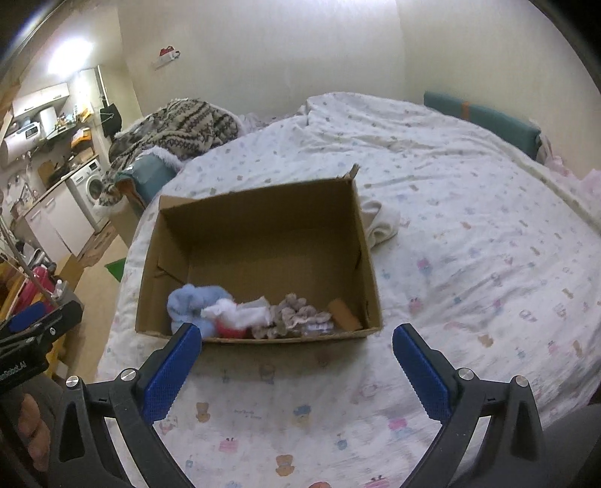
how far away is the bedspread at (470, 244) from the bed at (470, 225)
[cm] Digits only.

6.2

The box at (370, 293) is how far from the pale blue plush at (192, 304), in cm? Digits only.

21.4

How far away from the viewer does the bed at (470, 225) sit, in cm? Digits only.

35.8

